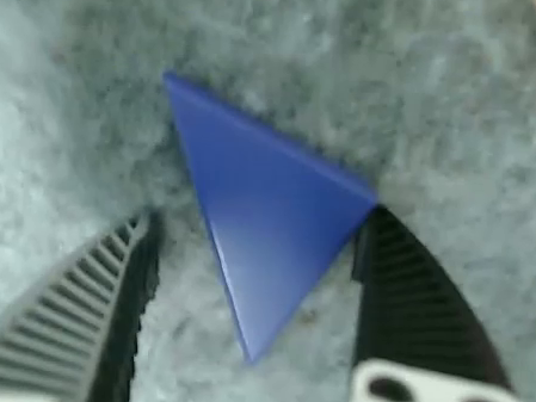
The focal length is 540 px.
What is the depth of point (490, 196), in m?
0.118
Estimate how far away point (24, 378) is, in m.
0.078
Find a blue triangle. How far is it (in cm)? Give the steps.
Pixel: (282, 210)
Opposite edges: (206, 218), (352, 174)
Apparent size = sqrt((352 - 206)^2 + (218 - 174)^2) = 152 px
Physical size: about 3.1 cm
Depth = focal length * physical size / apparent size = 540 * 3.1 / 152 = 11.0 cm
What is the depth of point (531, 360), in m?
0.137
